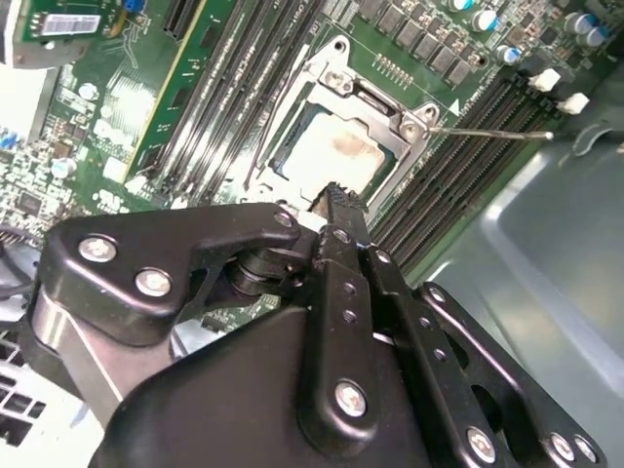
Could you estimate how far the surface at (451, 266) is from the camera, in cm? 22.7 cm.
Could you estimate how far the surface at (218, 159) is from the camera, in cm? 20.4 cm.
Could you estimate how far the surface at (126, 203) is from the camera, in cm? 21.8 cm.
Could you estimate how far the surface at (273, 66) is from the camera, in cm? 18.3 cm.
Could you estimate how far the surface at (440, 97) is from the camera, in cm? 19.2 cm.
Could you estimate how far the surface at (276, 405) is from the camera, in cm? 6.2 cm.
